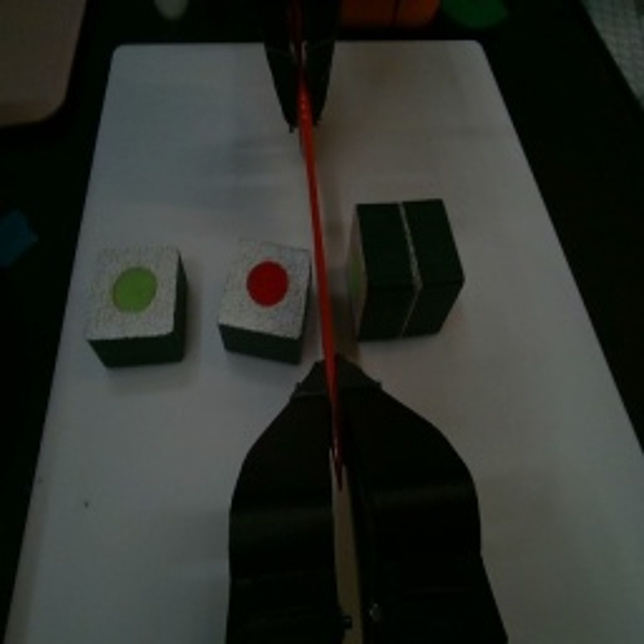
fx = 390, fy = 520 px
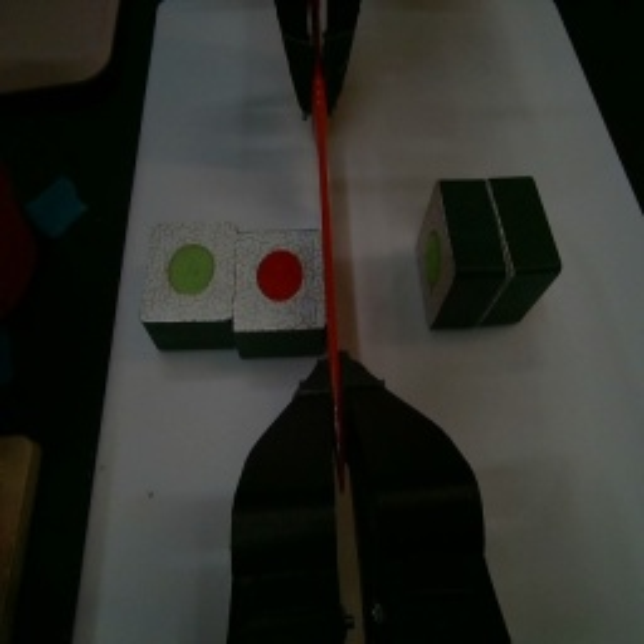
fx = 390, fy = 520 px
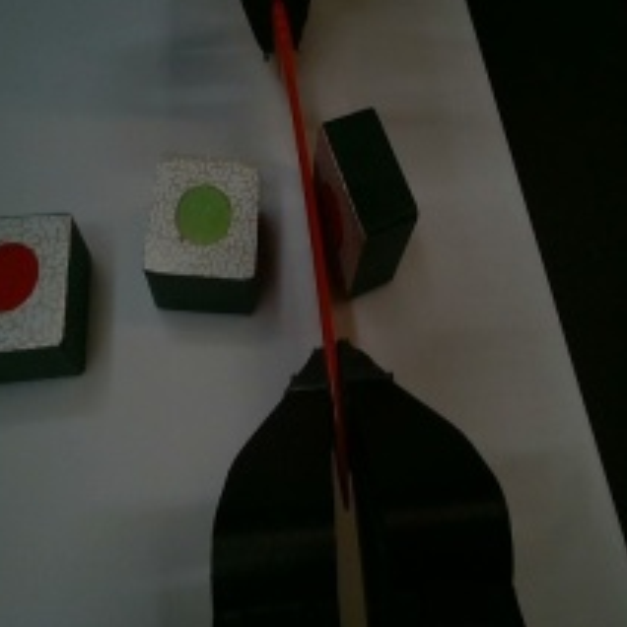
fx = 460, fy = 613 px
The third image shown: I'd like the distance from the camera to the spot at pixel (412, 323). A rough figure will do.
7 inches

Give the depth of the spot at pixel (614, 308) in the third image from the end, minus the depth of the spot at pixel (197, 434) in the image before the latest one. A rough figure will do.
2 inches

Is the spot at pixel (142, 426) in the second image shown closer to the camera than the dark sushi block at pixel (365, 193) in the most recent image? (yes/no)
no

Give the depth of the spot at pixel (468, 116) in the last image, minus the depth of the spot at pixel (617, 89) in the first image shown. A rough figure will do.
-4 inches

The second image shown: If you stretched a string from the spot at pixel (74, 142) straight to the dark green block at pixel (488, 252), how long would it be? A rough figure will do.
9 inches

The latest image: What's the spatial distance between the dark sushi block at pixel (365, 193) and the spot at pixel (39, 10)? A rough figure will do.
6 inches

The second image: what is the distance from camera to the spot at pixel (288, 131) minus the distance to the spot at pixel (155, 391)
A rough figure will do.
2 inches

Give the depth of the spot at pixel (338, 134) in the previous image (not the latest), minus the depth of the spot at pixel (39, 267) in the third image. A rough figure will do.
3 inches

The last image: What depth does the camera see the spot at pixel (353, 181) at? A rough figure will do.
6 inches

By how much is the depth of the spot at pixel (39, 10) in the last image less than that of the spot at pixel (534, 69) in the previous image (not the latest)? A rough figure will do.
3 inches

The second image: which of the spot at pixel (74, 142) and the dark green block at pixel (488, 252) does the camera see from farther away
the spot at pixel (74, 142)

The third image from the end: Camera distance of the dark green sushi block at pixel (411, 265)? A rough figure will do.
7 inches

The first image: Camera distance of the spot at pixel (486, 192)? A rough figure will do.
10 inches

